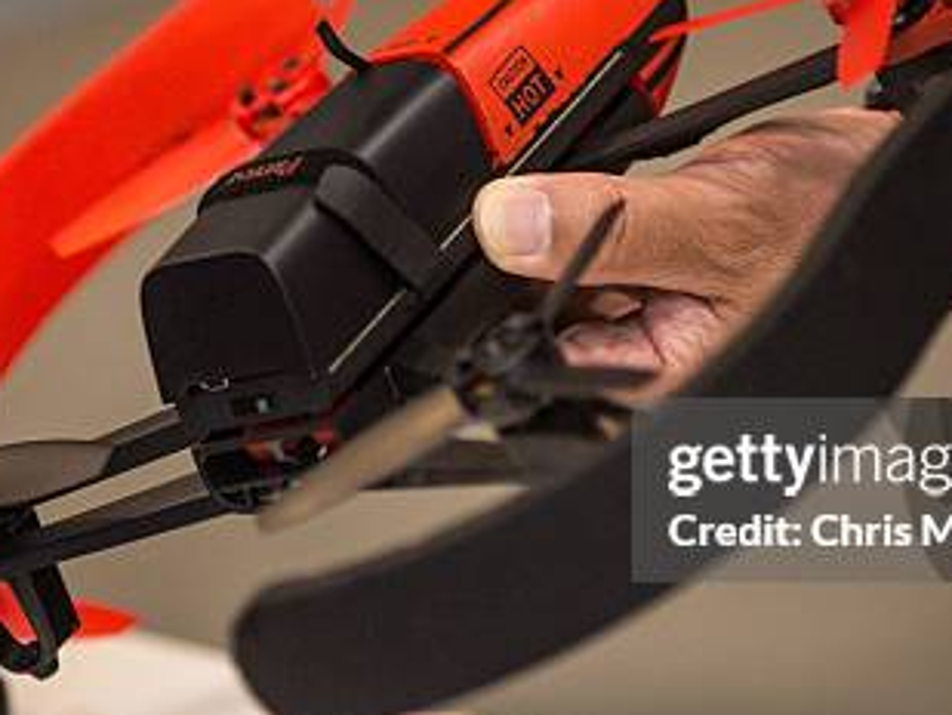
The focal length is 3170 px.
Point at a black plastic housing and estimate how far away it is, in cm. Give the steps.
Location: (303, 257)
Edges: (177, 402), (451, 81)
Span in the image = √((451 − 177)² + (402 − 81)²) = 422 px
Actual span ≈ 9.4 cm
Depth = focal length × actual span ÷ span in the image = 3170 × 9.4 ÷ 422 = 70.6 cm
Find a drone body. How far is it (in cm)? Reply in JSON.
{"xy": [402, 294], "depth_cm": 72.1}
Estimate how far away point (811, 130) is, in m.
0.77
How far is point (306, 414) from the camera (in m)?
0.70
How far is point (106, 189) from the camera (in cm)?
90.7
